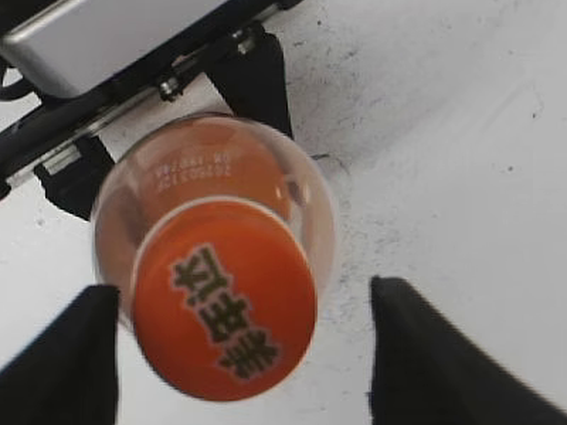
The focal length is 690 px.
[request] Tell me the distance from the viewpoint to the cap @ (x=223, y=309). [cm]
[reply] It's roughly 10.5 cm from the lens.
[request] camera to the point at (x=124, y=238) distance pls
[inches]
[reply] The depth is 5.6 in.
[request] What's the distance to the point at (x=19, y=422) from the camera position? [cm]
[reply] 7.7 cm from the camera.
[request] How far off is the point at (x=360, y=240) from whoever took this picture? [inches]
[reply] It's roughly 13.7 in from the lens.
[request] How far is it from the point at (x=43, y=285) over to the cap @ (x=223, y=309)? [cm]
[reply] Approximately 25.9 cm.
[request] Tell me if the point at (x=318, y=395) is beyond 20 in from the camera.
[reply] No
